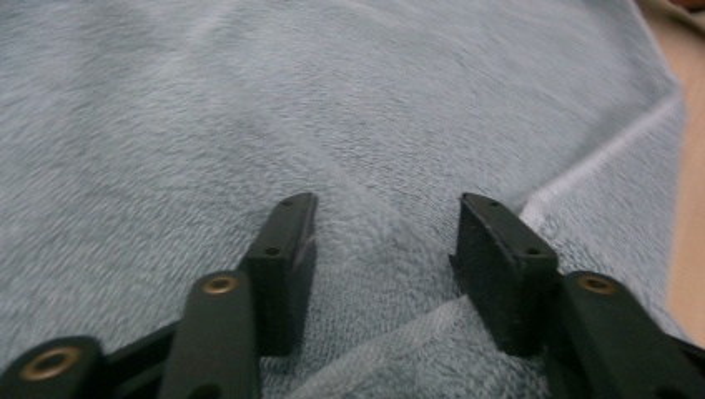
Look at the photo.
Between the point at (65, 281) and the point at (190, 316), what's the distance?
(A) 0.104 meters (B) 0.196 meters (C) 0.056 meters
(C) 0.056 meters
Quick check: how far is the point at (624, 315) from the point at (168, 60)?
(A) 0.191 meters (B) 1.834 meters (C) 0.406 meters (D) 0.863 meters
(A) 0.191 meters
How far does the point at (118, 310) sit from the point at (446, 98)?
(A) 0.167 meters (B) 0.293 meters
(A) 0.167 meters
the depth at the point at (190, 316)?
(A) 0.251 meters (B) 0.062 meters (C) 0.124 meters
(B) 0.062 meters
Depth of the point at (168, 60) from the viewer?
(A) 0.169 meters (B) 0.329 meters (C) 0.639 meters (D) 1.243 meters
(A) 0.169 meters
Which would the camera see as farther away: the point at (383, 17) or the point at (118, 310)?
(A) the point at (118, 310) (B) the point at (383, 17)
(B) the point at (383, 17)
